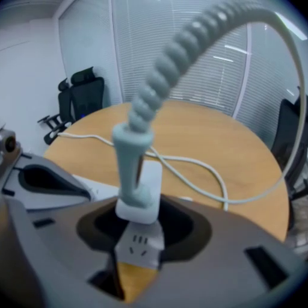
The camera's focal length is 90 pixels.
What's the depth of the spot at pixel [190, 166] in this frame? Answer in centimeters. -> 18.7 centimeters.
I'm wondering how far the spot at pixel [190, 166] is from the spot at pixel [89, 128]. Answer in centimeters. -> 39.3 centimeters.
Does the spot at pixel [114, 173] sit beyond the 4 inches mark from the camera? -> Yep.
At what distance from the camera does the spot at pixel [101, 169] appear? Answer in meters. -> 0.171 meters.
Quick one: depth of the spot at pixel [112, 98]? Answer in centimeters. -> 89.7 centimeters.
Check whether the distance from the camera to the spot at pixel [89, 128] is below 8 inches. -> Nope.
